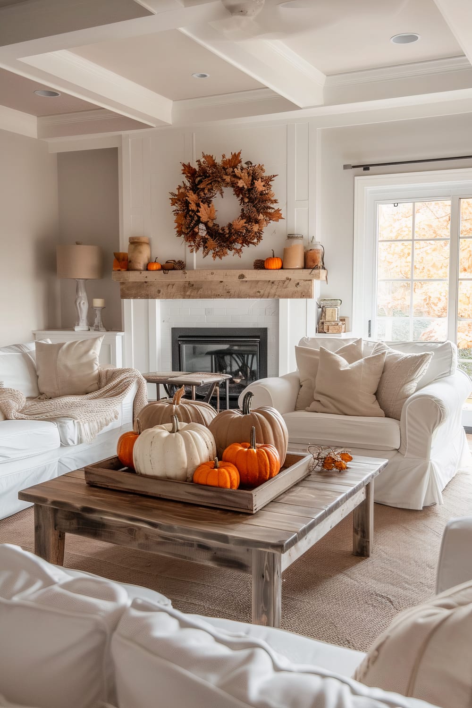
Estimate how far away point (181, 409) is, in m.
2.395
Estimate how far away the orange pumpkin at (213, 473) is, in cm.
197.3
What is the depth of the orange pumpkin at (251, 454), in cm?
204.7
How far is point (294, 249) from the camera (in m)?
5.316
